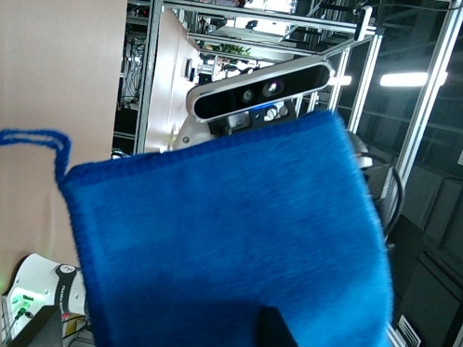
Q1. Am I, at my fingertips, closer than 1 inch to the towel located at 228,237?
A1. no

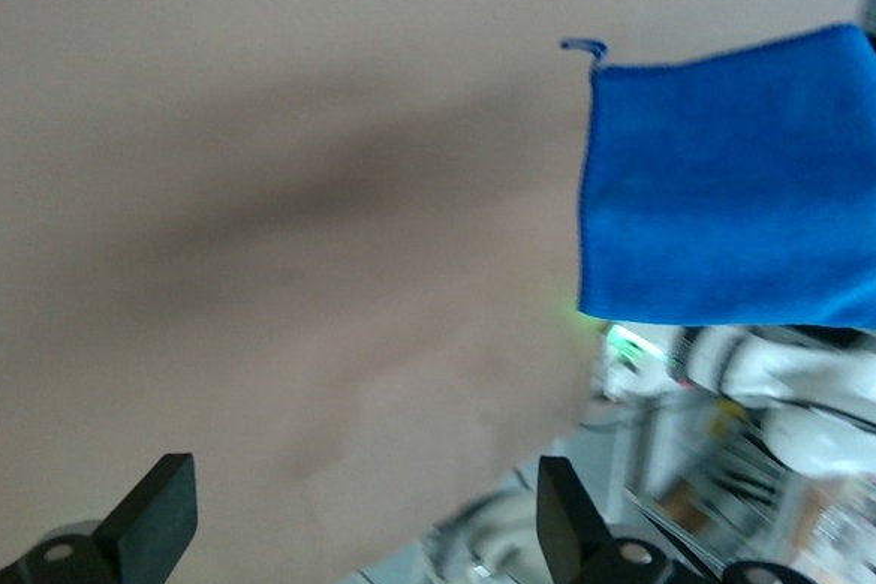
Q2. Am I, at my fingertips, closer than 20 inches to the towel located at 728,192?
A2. yes

